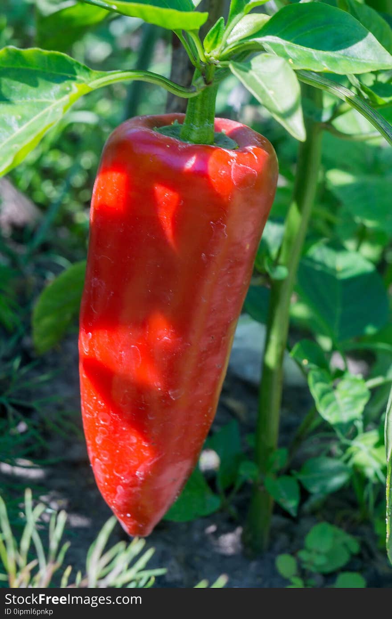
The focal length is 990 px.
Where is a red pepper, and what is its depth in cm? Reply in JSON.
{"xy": [163, 303], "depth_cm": 31.4}
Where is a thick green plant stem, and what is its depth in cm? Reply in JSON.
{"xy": [281, 327], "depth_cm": 38.0}
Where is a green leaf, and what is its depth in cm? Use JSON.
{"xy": [342, 291], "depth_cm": 43.2}
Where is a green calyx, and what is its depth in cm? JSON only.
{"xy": [217, 136], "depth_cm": 32.2}
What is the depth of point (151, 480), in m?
0.341
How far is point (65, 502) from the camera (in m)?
0.419
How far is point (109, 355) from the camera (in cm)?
32.5
